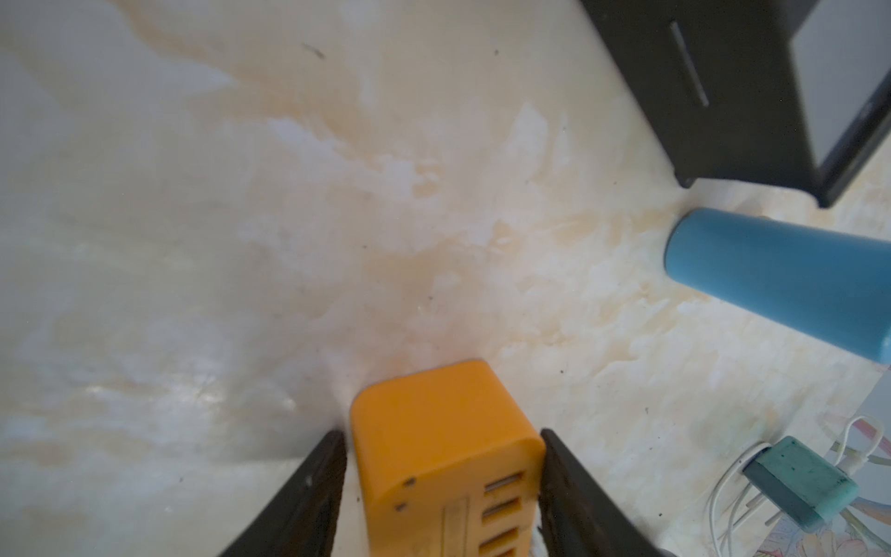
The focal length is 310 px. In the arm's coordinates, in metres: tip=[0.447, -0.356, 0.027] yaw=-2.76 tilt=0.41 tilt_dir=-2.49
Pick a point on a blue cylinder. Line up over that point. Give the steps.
Blue cylinder: pixel (812, 277)
Where the gripper would land: (441, 448)
Offset right in the image ≈ 0.099 m
Offset up in the image ≈ 0.049 m
Image right, in the arm's axes = (cos(yaw), sin(yaw)) = (cos(-2.76), sin(-2.76)) = (-0.928, -0.372)
Image up, in the arm's axes = (-sin(yaw), cos(yaw)) = (0.372, -0.928)
Move = offset right × image right + offset up × image up = 0.099 × (-0.928, -0.372) + 0.049 × (0.372, -0.928) = (-0.074, -0.082) m
New position = tip + move = (0.447, -0.356) + (-0.074, -0.082) = (0.373, -0.438) m
Length of the move = √((-0.074)² + (-0.082)²) = 0.110 m
Lined up already (within 0.02 m)? 0.110 ≥ 0.02, so no
